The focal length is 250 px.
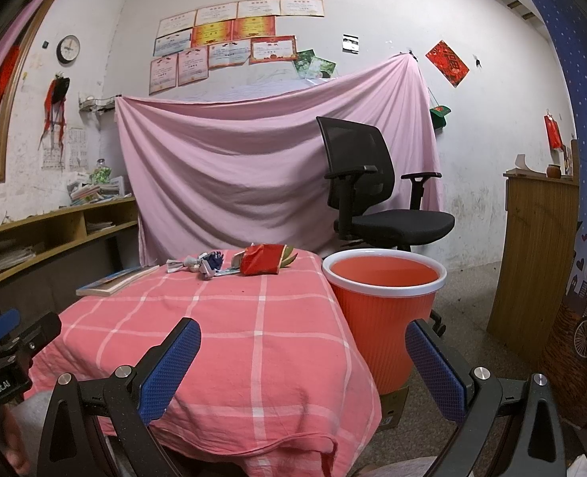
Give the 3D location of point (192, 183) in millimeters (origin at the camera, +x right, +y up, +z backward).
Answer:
(-540, 293, -1203)

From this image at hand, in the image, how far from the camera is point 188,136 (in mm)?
1171

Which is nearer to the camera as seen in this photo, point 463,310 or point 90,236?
point 90,236

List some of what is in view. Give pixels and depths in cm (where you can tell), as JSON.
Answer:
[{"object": "red packet", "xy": [263, 259], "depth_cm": 44.1}, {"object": "silver wrapper", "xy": [183, 263], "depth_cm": 49.4}, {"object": "black office chair", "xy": [374, 194], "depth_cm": 122.8}, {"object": "wooden cabinet", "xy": [537, 246]}, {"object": "book", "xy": [116, 282], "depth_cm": 43.1}, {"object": "orange bin", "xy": [382, 302], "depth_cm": 38.2}]

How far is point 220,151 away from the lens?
1.219m

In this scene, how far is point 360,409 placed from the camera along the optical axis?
0.225 metres

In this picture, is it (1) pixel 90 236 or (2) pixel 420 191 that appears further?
(2) pixel 420 191

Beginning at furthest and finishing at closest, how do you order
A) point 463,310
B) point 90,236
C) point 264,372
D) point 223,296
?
point 463,310 > point 90,236 > point 223,296 > point 264,372

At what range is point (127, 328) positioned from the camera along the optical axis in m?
0.264

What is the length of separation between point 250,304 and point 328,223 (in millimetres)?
1029

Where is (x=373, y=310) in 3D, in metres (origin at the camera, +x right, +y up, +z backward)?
(0.137, -0.123, -0.393)

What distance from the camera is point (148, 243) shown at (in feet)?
3.927

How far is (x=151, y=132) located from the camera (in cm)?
111.4

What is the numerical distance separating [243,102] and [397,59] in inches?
40.26

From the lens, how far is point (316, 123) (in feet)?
3.966

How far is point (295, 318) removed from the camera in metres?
0.290

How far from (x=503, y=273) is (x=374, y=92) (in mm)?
1187

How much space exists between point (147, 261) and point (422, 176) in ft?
5.077
